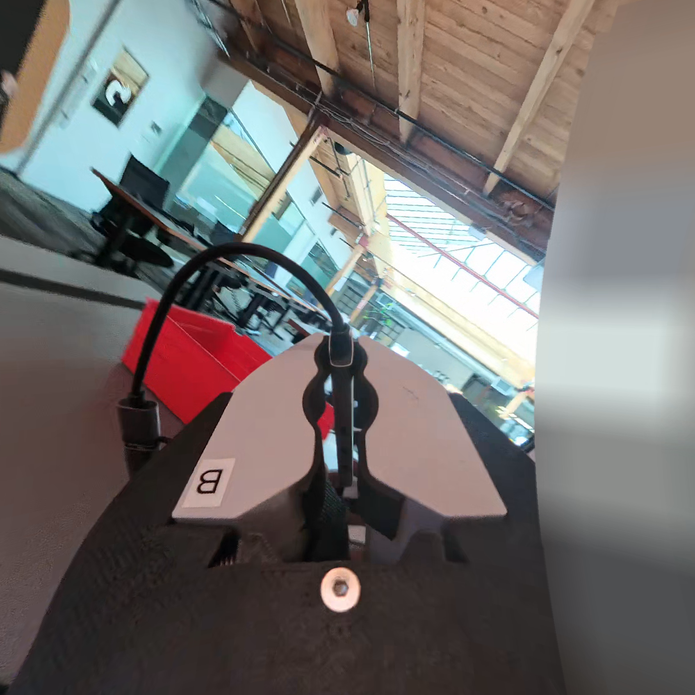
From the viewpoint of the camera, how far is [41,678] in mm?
41

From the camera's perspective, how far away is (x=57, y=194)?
4282mm

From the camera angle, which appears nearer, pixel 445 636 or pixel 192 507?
pixel 445 636

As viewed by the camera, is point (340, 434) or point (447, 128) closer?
point (340, 434)

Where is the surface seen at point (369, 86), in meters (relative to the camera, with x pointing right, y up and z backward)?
(0.272, 3.241, -4.292)

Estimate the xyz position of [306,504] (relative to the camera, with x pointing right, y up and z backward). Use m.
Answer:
(-0.010, -0.038, -0.077)

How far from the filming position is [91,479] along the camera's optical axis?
27.6 cm

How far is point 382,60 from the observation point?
3787 mm

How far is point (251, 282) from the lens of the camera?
11.842 ft

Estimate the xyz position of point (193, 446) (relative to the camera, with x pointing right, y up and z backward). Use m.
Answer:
(-0.039, -0.025, -0.082)

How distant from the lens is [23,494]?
9.12 inches

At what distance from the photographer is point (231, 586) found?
4.8cm

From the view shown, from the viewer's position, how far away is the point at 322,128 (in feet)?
15.472

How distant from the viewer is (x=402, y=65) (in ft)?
10.733

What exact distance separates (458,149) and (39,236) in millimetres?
3978

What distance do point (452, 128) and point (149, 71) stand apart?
3896 millimetres

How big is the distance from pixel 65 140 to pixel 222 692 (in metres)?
5.803

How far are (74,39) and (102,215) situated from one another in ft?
8.735

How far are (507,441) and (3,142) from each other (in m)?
0.617

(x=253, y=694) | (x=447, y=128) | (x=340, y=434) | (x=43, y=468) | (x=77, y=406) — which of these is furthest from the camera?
(x=447, y=128)

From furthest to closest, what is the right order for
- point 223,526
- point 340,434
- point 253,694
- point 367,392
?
1. point 340,434
2. point 367,392
3. point 223,526
4. point 253,694

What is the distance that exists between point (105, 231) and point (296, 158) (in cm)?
297.3

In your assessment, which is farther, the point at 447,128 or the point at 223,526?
the point at 447,128
